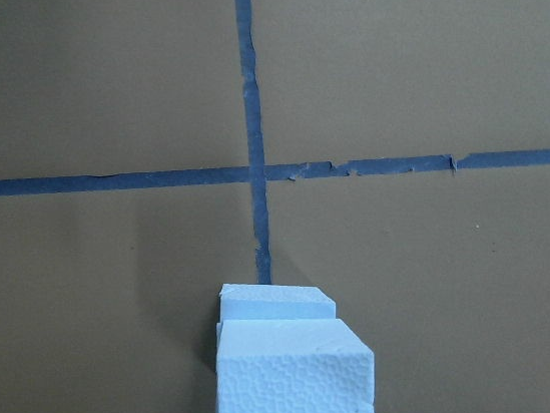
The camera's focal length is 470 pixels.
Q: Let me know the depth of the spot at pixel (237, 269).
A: Estimated at 0.292 m.
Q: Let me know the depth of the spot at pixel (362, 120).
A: Estimated at 0.298 m.
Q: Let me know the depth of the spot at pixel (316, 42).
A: Estimated at 0.297 m.
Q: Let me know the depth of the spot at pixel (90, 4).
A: Estimated at 0.286 m.
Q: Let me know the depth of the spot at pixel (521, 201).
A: Estimated at 0.305 m.
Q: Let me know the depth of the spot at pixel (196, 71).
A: Estimated at 0.291 m.
